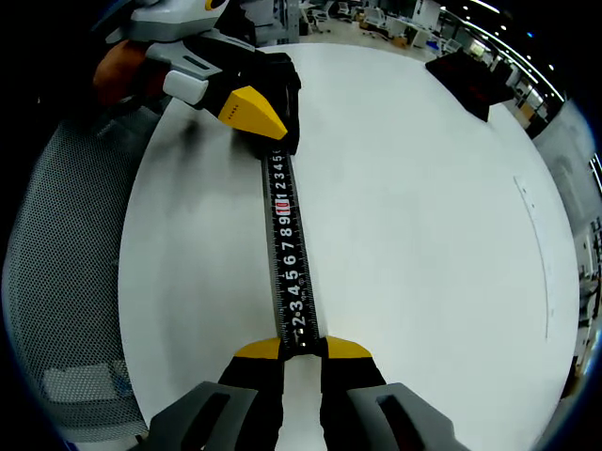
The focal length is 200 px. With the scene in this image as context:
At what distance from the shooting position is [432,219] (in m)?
0.156

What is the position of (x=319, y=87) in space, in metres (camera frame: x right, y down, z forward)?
(0.023, -0.207, 0.215)

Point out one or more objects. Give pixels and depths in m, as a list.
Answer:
- extended blade (287, 244): 0.125 m

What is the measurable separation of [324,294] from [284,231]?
5.2 cm

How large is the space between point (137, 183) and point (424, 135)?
35.5cm

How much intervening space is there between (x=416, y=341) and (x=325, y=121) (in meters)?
0.229

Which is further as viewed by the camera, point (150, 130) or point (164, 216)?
point (150, 130)

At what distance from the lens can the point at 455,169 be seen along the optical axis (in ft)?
0.587

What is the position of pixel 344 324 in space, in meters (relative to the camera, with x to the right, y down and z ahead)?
(0.029, 0.060, 0.129)

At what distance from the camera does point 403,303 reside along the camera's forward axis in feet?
0.437

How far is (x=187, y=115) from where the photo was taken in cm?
20.4

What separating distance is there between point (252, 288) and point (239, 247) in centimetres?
3.3

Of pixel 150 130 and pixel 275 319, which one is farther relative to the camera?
pixel 150 130

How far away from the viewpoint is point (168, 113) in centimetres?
21.1

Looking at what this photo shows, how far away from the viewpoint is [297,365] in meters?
0.119

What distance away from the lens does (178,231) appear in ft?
0.489

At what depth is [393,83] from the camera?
0.780 feet

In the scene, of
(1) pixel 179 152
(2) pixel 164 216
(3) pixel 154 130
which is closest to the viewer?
(2) pixel 164 216
